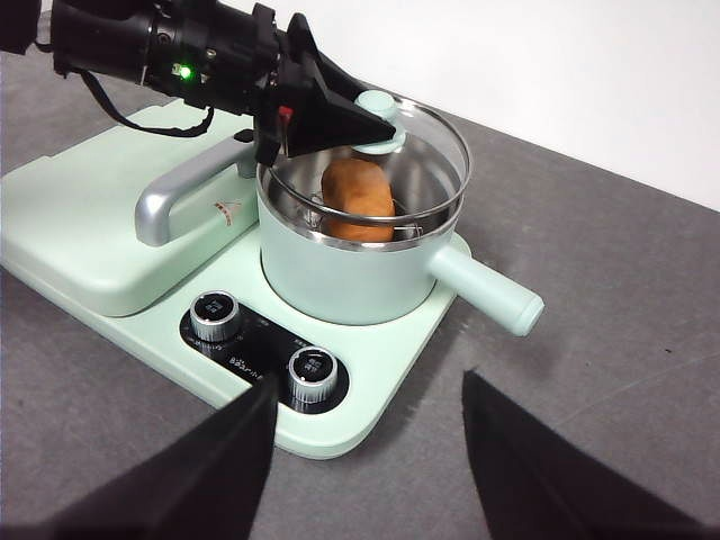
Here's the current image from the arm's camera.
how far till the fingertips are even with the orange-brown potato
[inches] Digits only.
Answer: 11
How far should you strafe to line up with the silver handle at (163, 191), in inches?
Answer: left by 6
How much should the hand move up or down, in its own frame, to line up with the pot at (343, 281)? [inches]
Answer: down by 3
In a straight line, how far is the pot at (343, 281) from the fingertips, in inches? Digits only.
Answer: 9
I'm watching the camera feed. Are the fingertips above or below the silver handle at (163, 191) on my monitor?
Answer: below
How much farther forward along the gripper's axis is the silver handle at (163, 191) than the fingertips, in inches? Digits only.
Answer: 10
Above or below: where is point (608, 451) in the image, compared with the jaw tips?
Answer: below
